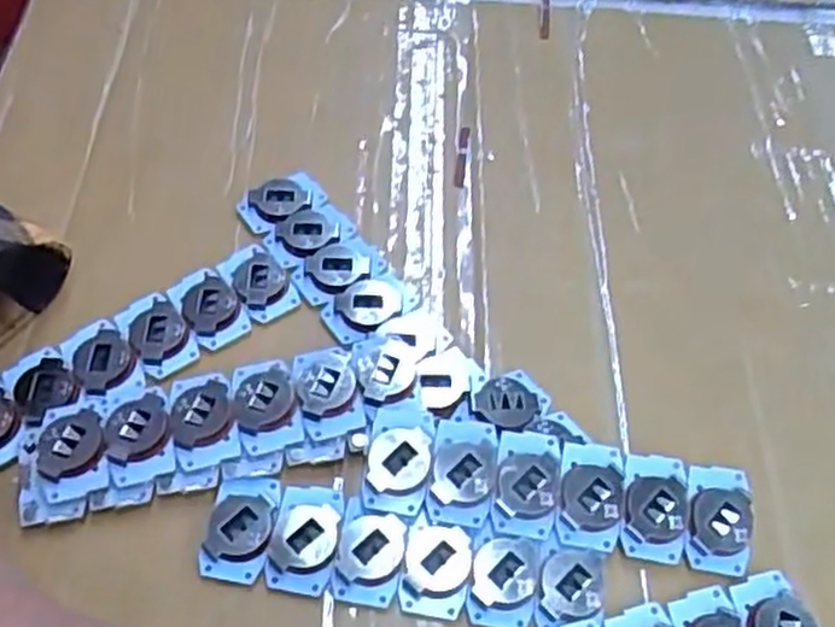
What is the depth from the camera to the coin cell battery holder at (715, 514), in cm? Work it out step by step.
Edges: (724, 467), (719, 575)
Physical span parallel to the image plane ≈ 3.0 cm
Span in pixels = sqrt((724 - 719)^2 + (575 - 467)^2) = 108 px
Focal length ≈ 860 px
Depth = focal length * physical span / span in pixels = 860 * 3.0 / 108 = 23.9 cm
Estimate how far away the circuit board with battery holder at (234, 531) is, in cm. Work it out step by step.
Edges: (252, 478), (226, 582)
Physical span parallel to the image plane ≈ 2.9 cm
Span in pixels = sqrt((252 - 226)^2 + (582 - 478)^2) = 107 px
Depth = focal length * physical span / span in pixels = 860 * 2.9 / 107 = 23.3 cm
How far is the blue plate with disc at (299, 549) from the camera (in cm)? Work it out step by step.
Edges: (315, 486), (292, 593)
Physical span parallel to the image plane ≈ 3.0 cm
Span in pixels = sqrt((315 - 292)^2 + (593 - 486)^2) = 109 px
Depth = focal length * physical span / span in pixels = 860 * 3.0 / 109 = 23.7 cm
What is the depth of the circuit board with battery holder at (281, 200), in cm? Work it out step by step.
Edges: (241, 219), (316, 182)
Physical span parallel to the image plane ≈ 2.9 cm
Span in pixels = sqrt((316 - 241)^2 + (219 - 182)^2) = 84 px
Depth = focal length * physical span / span in pixels = 860 * 2.9 / 84 = 29.7 cm
